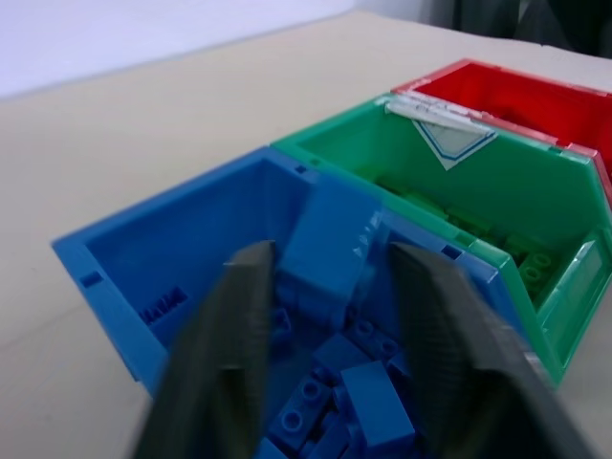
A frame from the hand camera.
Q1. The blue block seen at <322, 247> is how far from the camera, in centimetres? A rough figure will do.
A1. 11 centimetres

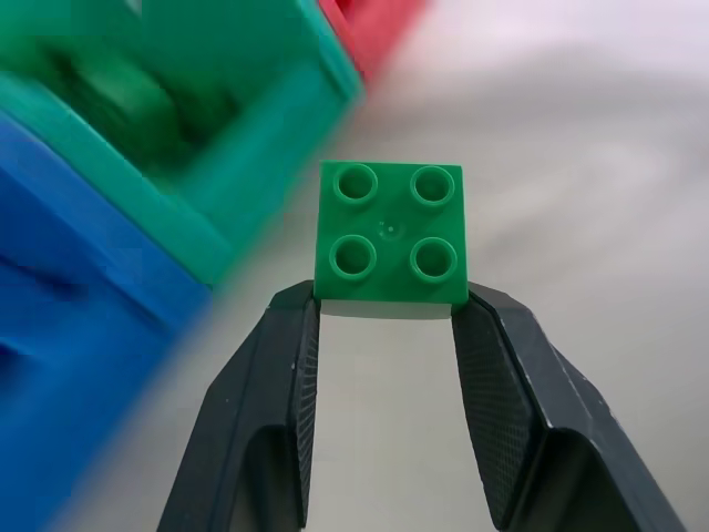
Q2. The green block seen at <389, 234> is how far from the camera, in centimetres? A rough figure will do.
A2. 9 centimetres

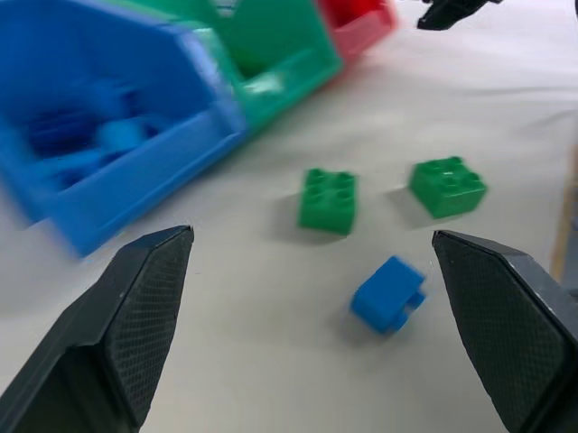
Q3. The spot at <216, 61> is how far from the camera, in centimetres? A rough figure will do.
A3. 21 centimetres

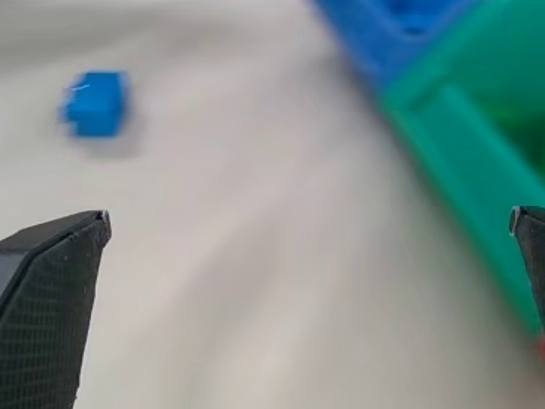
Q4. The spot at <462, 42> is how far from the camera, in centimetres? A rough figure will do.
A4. 23 centimetres

